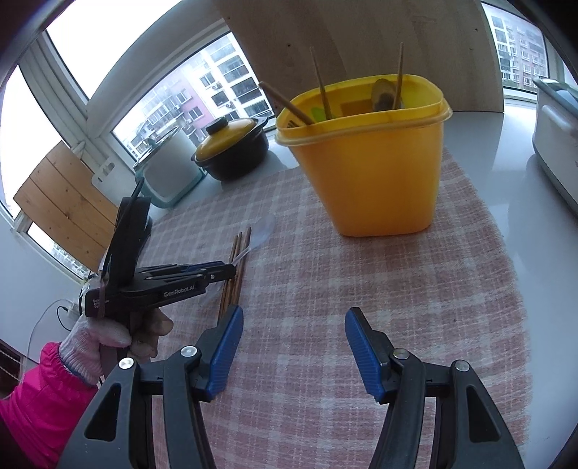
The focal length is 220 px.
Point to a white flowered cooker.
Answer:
(556,144)

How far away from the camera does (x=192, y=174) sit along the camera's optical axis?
505mm

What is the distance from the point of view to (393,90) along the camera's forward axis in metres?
0.162

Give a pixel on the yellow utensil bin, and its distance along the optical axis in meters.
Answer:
(372, 159), 0.142 meters

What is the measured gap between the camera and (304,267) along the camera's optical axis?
0.812ft

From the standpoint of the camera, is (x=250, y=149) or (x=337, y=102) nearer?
(x=337, y=102)

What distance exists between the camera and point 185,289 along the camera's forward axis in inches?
7.40

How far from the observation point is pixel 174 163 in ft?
1.502

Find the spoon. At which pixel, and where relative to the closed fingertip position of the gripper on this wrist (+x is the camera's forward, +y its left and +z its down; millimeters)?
(263, 227), offset (183, 41, -69)

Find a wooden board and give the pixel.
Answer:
[361,47]

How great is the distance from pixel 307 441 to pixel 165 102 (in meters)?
0.815

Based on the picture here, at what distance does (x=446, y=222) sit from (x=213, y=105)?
63.8 centimetres

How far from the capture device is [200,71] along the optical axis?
419 millimetres

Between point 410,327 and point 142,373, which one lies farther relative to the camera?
point 410,327

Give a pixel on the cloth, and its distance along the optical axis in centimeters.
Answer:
(361, 289), 20.6 centimeters

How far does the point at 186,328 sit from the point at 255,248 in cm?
14.8

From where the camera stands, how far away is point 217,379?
0.233ft

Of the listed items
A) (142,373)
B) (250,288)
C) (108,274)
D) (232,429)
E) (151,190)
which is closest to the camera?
(142,373)

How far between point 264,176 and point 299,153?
253 mm

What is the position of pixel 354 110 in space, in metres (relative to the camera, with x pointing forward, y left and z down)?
(0.201, -0.070, -0.154)

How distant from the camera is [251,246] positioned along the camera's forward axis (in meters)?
0.301

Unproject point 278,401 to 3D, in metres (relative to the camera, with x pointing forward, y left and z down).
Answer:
(0.172, 0.012, 0.140)
